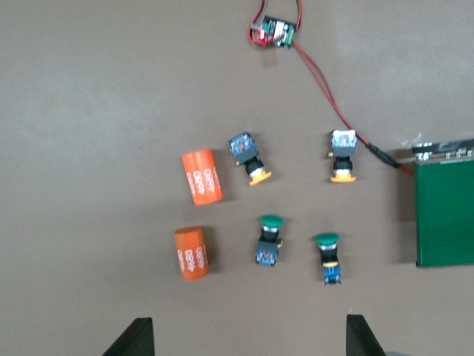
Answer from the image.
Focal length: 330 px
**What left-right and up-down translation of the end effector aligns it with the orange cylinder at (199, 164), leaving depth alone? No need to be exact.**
Left by 4 inches; up by 3 inches.

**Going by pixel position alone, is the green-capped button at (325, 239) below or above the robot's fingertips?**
Above.

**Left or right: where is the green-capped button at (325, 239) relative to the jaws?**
Right.

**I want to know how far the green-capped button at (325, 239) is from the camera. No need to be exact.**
20 inches.

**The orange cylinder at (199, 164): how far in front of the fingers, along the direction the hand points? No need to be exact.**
13 inches.

